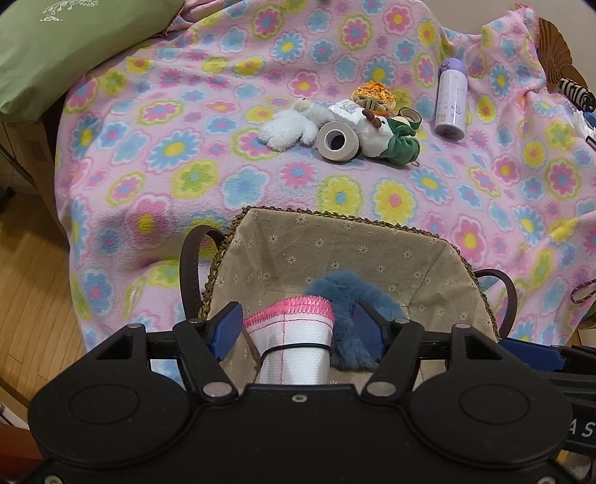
Would you say the rolled white cloth at (294, 346) sits under 0.09 meters away from the camera? Yes or no? Answer: No.
Would you say the white plush at (287, 130) sits under 0.14 meters away from the camera? Yes or no? Answer: No.
Would you say the flowered blanket at (186, 149) sits under 0.1 meters away from the camera? Yes or no? Answer: No.
Would you say the spot at pixel (165, 296) sits under 0.17 meters away from the camera? Yes or no? Answer: No.
Would you say the spot at pixel (291, 151) sits under 0.4 meters away from the camera? Yes or no? Answer: Yes.
